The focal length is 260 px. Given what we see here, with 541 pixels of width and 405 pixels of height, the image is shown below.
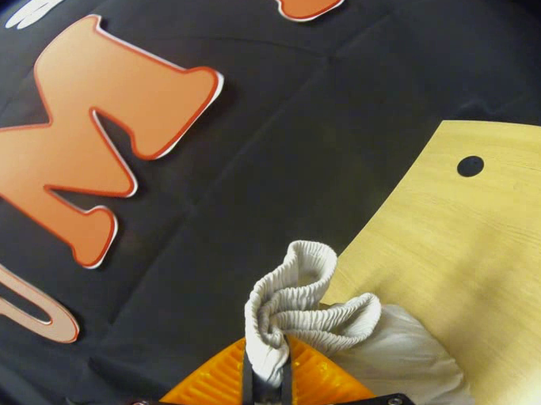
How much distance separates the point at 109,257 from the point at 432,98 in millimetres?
779

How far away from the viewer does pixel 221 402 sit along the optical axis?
0.057 m

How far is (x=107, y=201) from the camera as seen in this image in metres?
0.343

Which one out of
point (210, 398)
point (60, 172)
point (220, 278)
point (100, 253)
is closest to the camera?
point (210, 398)

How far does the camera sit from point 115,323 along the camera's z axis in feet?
1.399

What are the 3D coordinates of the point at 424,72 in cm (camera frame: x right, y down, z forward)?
(35.3, -35.5, 43.0)

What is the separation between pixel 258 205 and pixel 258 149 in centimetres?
10.7

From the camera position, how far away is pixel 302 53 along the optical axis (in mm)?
349

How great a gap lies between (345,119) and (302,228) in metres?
0.244

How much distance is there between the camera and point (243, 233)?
1.431 feet

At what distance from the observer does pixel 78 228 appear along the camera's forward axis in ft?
1.109

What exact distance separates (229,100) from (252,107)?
0.037 meters

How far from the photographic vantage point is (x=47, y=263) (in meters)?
0.338

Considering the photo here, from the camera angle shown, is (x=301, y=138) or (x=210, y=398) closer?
(x=210, y=398)

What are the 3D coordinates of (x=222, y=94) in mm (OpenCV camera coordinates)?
(-68, -184, 340)

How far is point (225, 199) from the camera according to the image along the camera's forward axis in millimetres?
403

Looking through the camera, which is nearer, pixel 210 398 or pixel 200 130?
pixel 210 398

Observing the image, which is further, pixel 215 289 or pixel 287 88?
pixel 215 289

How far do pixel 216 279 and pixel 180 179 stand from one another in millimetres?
230

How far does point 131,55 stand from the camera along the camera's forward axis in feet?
0.867

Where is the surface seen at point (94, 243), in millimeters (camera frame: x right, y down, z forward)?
(-304, 71, 356)

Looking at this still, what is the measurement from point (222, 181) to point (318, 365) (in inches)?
13.46

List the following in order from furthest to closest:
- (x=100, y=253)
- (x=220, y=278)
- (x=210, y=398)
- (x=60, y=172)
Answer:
(x=220, y=278) → (x=100, y=253) → (x=60, y=172) → (x=210, y=398)
